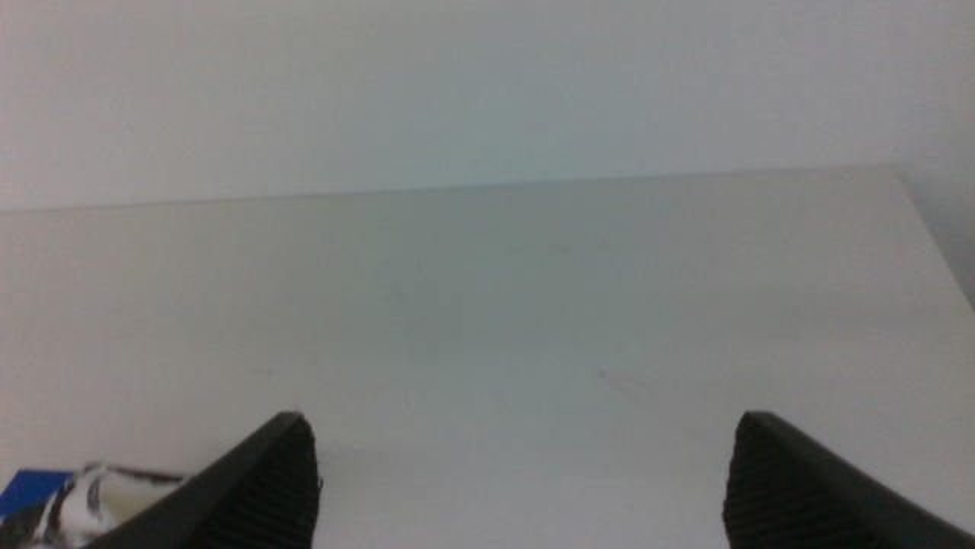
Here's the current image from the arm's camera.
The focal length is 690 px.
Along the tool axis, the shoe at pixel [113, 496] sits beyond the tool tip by 21.2 cm.
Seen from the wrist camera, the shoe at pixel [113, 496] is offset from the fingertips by 21.3 cm to the left.
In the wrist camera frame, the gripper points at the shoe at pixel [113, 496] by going down.
